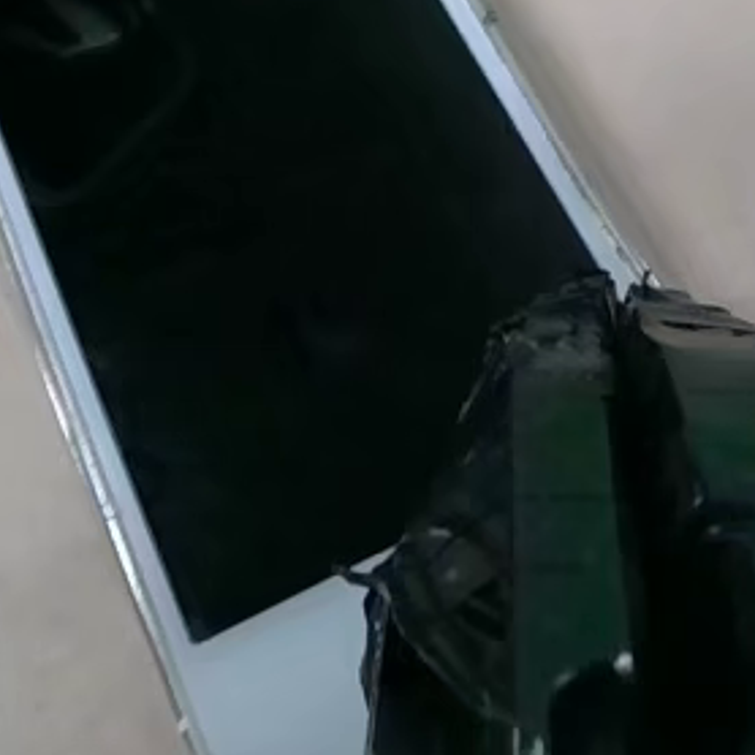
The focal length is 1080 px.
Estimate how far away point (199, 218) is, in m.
0.113
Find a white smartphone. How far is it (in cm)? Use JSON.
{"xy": [281, 180], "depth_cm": 11.4}
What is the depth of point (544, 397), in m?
0.072
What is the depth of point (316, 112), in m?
0.117
